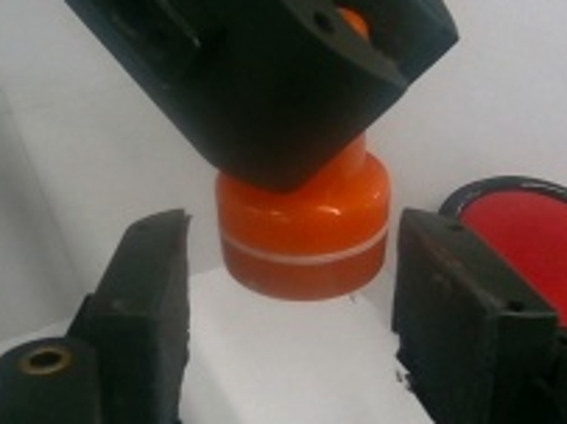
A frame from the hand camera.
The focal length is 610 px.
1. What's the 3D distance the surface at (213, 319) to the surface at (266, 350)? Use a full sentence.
The actual distance between the surface at (213, 319) and the surface at (266, 350) is close to 1.8 cm.
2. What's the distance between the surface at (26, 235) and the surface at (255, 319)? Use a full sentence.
distance from the surface at (26, 235) to the surface at (255, 319) is roughly 7.7 cm
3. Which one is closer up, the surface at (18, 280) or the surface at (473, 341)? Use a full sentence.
Looking at the surface at (18, 280) and the surface at (473, 341), the camera sits closer to the surface at (473, 341).
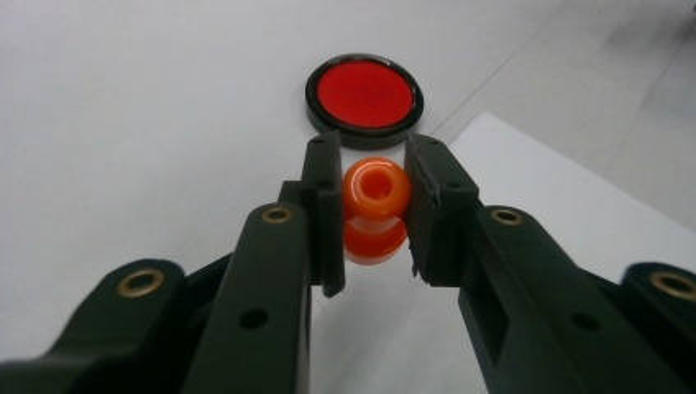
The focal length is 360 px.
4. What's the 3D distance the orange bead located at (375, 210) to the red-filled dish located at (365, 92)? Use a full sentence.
The actual distance between the orange bead located at (375, 210) and the red-filled dish located at (365, 92) is close to 12.4 cm.
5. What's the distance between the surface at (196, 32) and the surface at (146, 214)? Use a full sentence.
distance from the surface at (196, 32) to the surface at (146, 214) is roughly 14.0 cm
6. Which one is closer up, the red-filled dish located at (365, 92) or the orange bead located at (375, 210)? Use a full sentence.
Looking at the red-filled dish located at (365, 92) and the orange bead located at (375, 210), the camera sits closer to the orange bead.
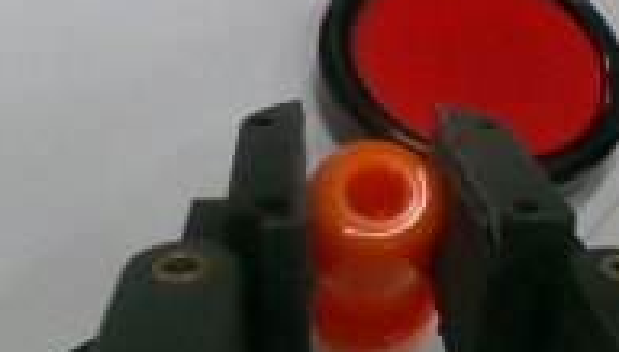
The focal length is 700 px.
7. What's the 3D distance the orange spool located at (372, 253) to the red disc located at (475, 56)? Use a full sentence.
The actual distance between the orange spool located at (372, 253) and the red disc located at (475, 56) is close to 7.3 cm.
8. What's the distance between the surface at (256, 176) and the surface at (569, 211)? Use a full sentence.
distance from the surface at (256, 176) to the surface at (569, 211) is roughly 3.8 cm
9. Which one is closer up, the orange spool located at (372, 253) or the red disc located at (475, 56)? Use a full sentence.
Looking at the orange spool located at (372, 253) and the red disc located at (475, 56), the camera sits closer to the orange spool.
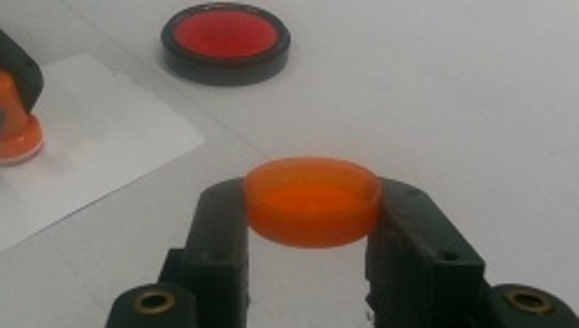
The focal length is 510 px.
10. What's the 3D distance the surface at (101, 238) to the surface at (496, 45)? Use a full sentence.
The actual distance between the surface at (101, 238) and the surface at (496, 45) is close to 25.4 cm.
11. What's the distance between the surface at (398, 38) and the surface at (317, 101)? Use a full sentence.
distance from the surface at (398, 38) to the surface at (317, 101) is roughly 8.9 cm
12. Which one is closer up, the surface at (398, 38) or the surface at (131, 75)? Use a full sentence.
Looking at the surface at (398, 38) and the surface at (131, 75), the camera sits closer to the surface at (131, 75).
